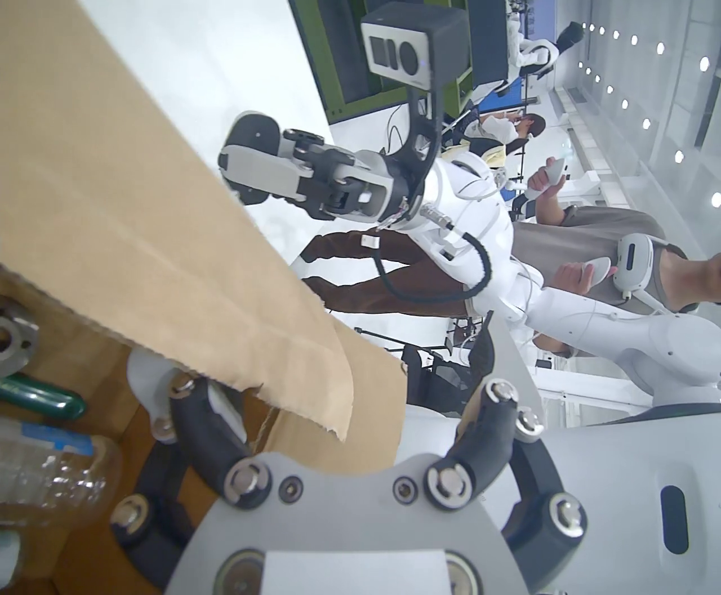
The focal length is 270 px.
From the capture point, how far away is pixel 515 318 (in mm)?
478

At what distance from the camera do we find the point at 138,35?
23.3 cm

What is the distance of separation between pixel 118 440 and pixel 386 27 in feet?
1.273

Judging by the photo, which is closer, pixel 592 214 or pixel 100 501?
pixel 100 501

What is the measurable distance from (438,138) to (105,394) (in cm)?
35.7

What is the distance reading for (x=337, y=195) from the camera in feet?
0.613

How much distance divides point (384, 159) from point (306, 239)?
251 mm

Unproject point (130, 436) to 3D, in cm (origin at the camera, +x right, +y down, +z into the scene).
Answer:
(-20.4, 12.6, 23.7)

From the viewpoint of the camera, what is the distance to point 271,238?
15.35 inches

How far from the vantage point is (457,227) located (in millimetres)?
288

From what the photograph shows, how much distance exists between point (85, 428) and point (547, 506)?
32.0cm

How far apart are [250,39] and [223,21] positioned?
41 millimetres

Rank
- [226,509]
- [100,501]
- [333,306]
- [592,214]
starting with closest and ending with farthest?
[226,509]
[100,501]
[592,214]
[333,306]

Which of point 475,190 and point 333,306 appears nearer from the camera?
point 475,190

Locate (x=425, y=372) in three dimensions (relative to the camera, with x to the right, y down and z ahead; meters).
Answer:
(0.576, 0.546, 2.048)

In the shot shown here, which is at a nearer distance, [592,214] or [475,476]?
[475,476]

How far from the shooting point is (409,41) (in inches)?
5.95

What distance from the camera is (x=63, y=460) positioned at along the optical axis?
0.181 meters

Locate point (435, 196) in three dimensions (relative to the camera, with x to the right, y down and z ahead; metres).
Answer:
(0.081, -0.099, 0.254)

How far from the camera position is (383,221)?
240 millimetres

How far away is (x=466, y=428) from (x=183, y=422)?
80 mm

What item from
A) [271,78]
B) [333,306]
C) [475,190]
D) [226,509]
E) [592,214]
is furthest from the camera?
[333,306]

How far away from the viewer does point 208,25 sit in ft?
0.955
